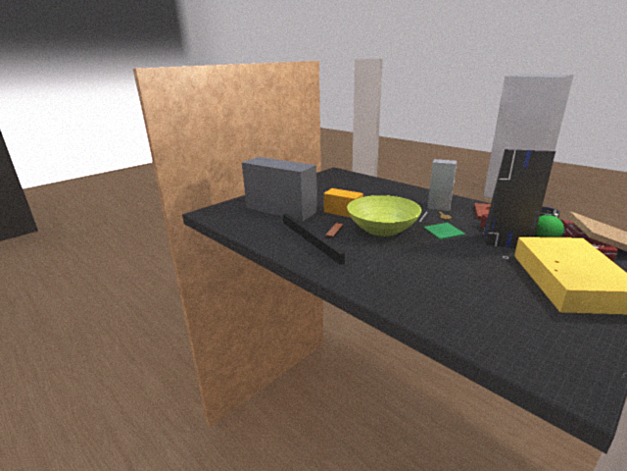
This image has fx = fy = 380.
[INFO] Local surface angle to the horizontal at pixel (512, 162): 90 degrees
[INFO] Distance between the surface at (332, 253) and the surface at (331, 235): 3.7 inches
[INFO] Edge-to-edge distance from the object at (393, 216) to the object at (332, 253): 3.4 inches
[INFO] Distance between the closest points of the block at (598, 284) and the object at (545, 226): 1.5 inches
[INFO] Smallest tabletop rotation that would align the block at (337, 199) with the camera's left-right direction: 30 degrees
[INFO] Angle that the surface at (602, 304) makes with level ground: 90 degrees
